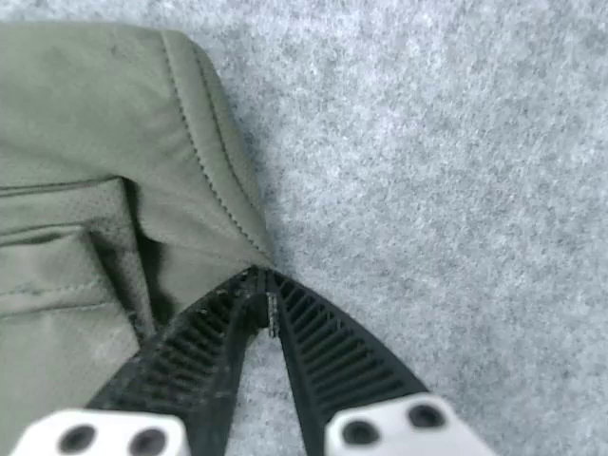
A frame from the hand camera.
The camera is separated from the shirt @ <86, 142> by 11 cm.
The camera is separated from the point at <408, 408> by 8 cm.
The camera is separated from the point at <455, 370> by 14 cm.
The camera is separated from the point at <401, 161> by 13 cm.
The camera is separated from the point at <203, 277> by 13 cm.
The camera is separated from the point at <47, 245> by 12 cm.
